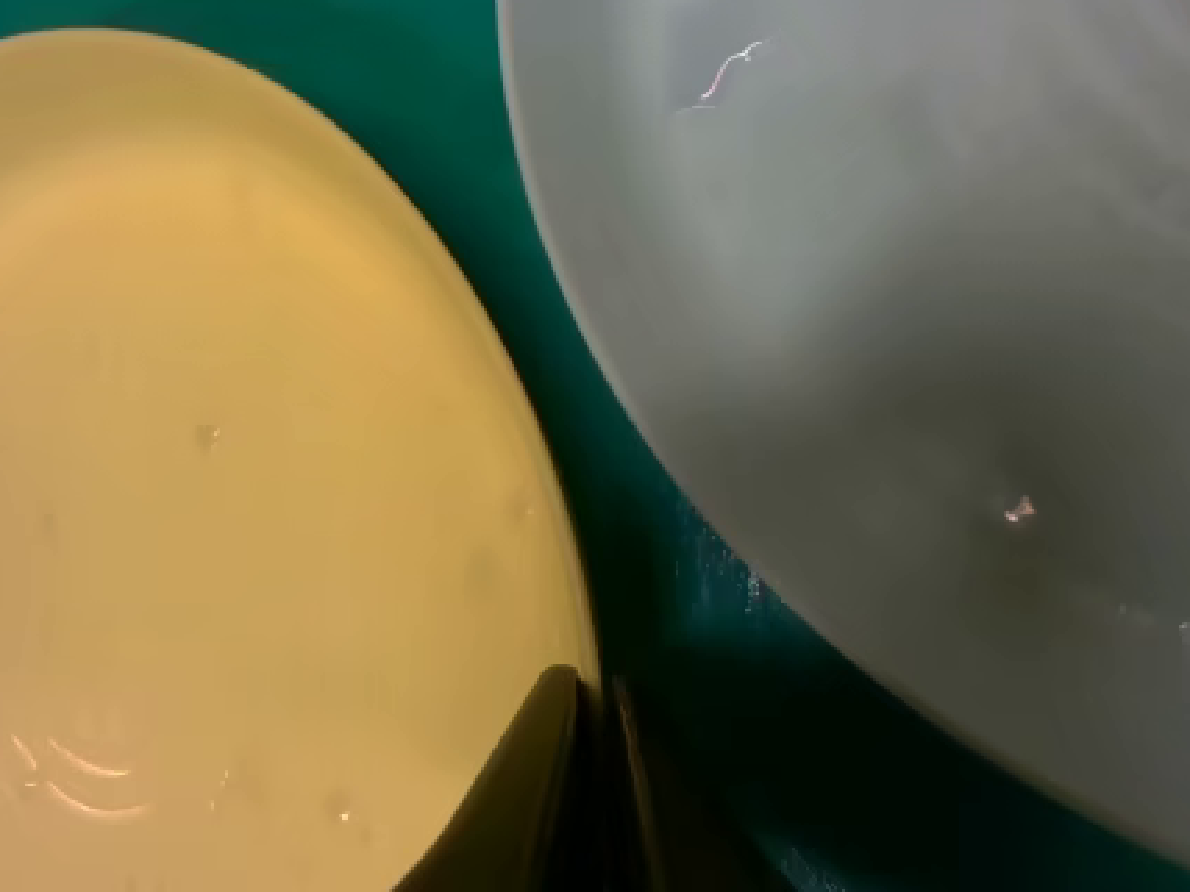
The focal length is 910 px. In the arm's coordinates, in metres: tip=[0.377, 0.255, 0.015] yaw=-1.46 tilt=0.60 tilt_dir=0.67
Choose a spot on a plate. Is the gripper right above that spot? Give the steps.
Plate: at (148, 587)
Going straight down, the gripper lands at: (638, 684)
Gap right in the picture ≈ -0.076 m
Gap up in the picture ≈ 0.007 m
Picture right, in the arm's axes = (cos(yaw), sin(yaw)) = (cos(-1.46), sin(-1.46)) = (0.111, -0.994)
Picture up, in the arm's axes = (-sin(yaw), cos(yaw)) = (0.994, 0.111)
Move = gap right × picture right + gap up × picture up = -0.076 × (0.111, -0.994) + 0.007 × (0.994, 0.111) = (-0.001, 0.076) m
Target = tip + move = (0.377, 0.255) + (-0.001, 0.076) = (0.376, 0.331) m
Distance to move = √((-0.001)² + 0.076²) = 0.076 m
Lined up (within 0.02 m)? 0.076 ≥ 0.02, so no
